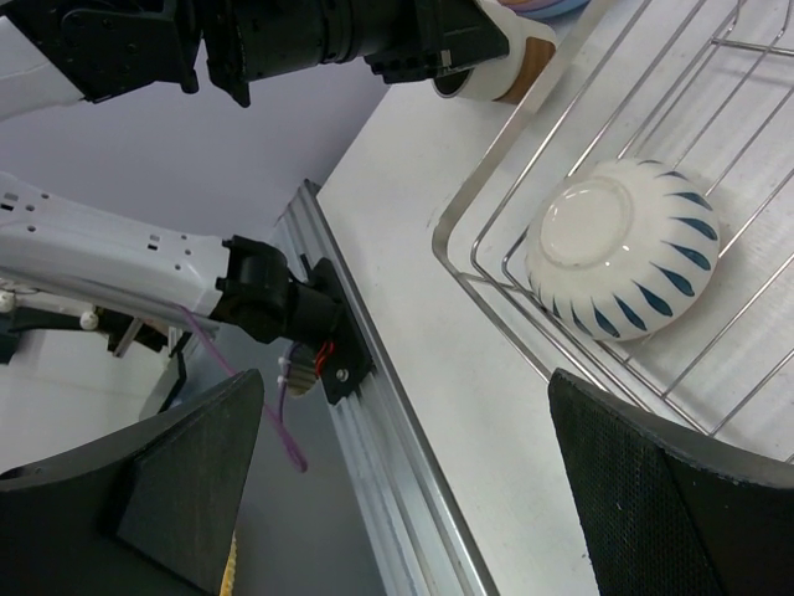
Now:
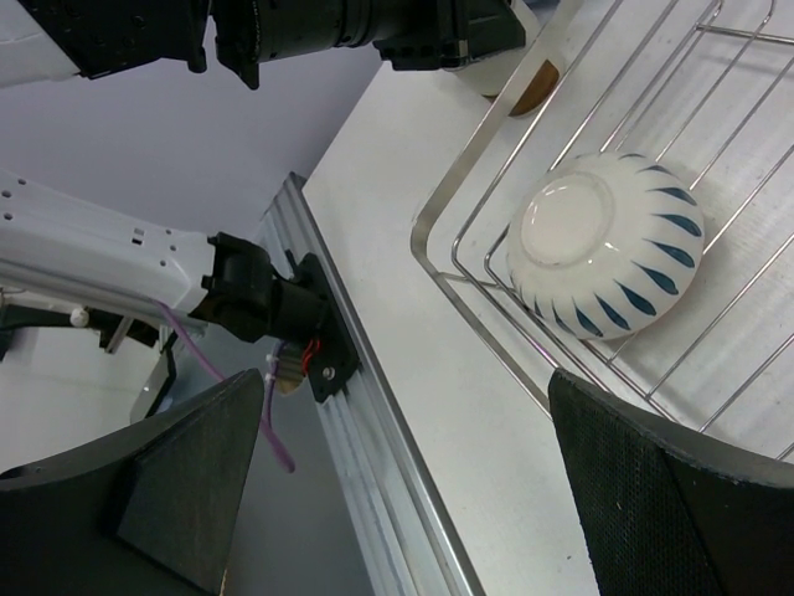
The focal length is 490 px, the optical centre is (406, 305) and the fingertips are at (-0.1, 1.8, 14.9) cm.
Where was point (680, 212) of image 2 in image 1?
[697, 215]
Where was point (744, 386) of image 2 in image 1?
[759, 387]
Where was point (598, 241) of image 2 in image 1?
[617, 243]
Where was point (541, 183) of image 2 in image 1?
[560, 187]
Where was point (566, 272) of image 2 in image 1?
[584, 273]
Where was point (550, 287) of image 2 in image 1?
[568, 288]
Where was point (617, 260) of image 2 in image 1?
[635, 261]
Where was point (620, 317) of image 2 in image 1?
[638, 317]
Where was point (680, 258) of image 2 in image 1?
[697, 261]
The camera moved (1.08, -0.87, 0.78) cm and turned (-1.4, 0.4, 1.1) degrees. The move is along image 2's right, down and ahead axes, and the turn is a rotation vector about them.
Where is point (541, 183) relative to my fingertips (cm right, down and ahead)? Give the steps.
Match in image 1: (560, 187)
Lens distortion: small
Without the rotation = (560, 187) rotated by (1.4, -0.4, -1.1) degrees = (555, 172)
Parallax in x = 555 − 541 = 14 px
Pixels from centre = 555 − 406 = 149 px
Depth = (focal length × move right − pixels from centre × move ahead) / parallax = (490 × 1.08 − 149 × 0.78) / 14 = (529.2 − 116.22) / 14 = 412.98 / 14 = 29.5 cm
Right of the camera = (x − centre x) × depth / focal length = (541 − 406) × 29.5 / 490 = 8.1 cm
Down from the camera = (y − centre y) × depth / focal length = (183 − 305) × 29.5 / 490 = -7.3 cm
From the fingertips = (right, down, depth) − fingertips = (8.1, -7.3, 29.5) − (-0.1, 1.8, 14.9) = (8.2, -9.1, 14.6) cm
Between the fingers? no
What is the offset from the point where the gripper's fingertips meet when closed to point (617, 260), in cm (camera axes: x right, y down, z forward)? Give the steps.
Match in image 1: (635, 261)
Lens distortion: small
Without the rotation = (635, 261) rotated by (1.4, -0.4, -1.1) degrees = (630, 245)
Parallax in y = 245 − 260 = -15 px
Pixels from centre = 245 − 305 = -60 px
Depth = (focal length × move down − pixels from centre × move ahead) / parallax = (490 × (-0.87) − (-60) × 0.78) / (-15) = (-426.3 − (-46.8)) / (-15) = -379.5 / (-15) = 25.3 cm
Right of the camera = (x − centre x) × depth / focal length = (617 − 406) × 25.3 / 490 = 10.9 cm
Down from the camera = (y − centre y) × depth / focal length = (260 − 305) × 25.3 / 490 = -2.3 cm
From the fingertips = (right, down, depth) − fingertips = (10.9, -2.3, 25.3) − (-0.1, 1.8, 14.9) = (11.0, -4.1, 10.4) cm
Between the fingers? no
